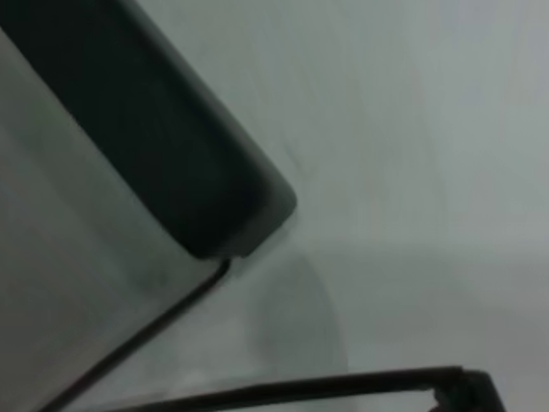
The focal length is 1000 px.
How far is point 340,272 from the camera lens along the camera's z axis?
0.251 m

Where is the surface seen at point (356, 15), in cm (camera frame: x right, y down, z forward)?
(2.2, -5.2, 27.2)

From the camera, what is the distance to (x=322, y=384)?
0.801 ft

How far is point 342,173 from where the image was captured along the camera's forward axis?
25.6 centimetres

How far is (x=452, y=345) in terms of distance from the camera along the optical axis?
25.4 centimetres

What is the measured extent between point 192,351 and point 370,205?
0.059 meters

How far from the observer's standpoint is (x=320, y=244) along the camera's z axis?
25.1 cm

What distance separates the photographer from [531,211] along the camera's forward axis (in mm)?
268

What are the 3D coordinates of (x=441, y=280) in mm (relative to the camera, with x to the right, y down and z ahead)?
(43, 19, 257)

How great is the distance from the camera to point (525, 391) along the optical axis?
256mm

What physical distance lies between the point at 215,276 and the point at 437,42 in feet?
0.302

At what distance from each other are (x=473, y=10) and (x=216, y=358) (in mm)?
123

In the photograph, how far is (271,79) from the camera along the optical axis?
0.258 m

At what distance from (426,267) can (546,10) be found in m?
0.089

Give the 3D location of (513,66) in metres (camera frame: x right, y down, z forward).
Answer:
(0.067, -0.039, 0.281)

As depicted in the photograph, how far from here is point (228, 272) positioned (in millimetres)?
245

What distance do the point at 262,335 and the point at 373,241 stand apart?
0.124 feet

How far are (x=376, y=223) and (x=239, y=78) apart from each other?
51 millimetres
